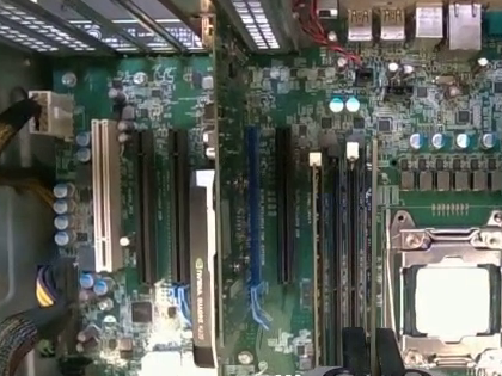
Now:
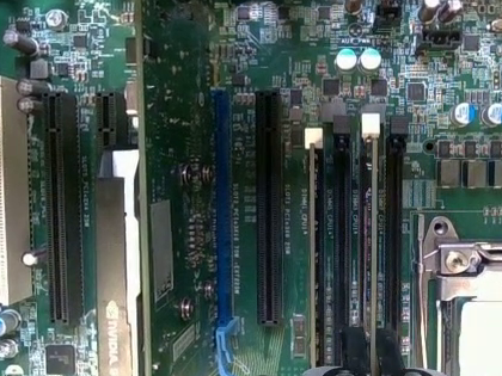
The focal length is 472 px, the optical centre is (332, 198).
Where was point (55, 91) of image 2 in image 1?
[140, 128]
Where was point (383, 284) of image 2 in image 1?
[363, 257]
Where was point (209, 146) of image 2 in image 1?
[246, 164]
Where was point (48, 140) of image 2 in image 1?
[137, 161]
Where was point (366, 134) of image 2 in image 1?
[350, 156]
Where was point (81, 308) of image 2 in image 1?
[157, 275]
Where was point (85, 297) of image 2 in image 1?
[159, 268]
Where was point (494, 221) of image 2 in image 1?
[439, 213]
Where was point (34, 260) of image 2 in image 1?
[128, 242]
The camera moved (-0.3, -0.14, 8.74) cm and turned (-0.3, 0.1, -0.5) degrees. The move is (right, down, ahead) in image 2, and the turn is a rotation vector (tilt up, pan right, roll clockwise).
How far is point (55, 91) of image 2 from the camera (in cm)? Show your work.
In image 1: (140, 128)
Lens distortion: small
With the camera's turn undone = (140, 128) rotated by (0.3, -0.1, 0.5) degrees = (140, 124)
Shift in x = 140 - 55 = 85 px
Pixels from centre = 140 - 332 = -192 px
Depth = (focal length * move right - pixels from centre * move ahead) / shift = (472 * (-0.3) - (-192) * 8.74) / 85 = (-141.6 - (-1678.08)) / 85 = 1536.48 / 85 = 18.1 cm
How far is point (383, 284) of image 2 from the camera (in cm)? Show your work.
In image 1: (363, 257)
Lens distortion: small
With the camera's turn undone = (363, 257) rotated by (0.3, -0.1, 0.5) degrees = (362, 255)
Shift in y = 255 - 284 = -29 px
Pixels from centre = 255 - 198 = 57 px
Depth = (focal length * move down - pixels from centre * move ahead) / shift = (472 * (-0.14) - 57 * 8.74) / (-29) = (-66.08 - 498.18) / (-29) = -564.26 / (-29) = 19.5 cm
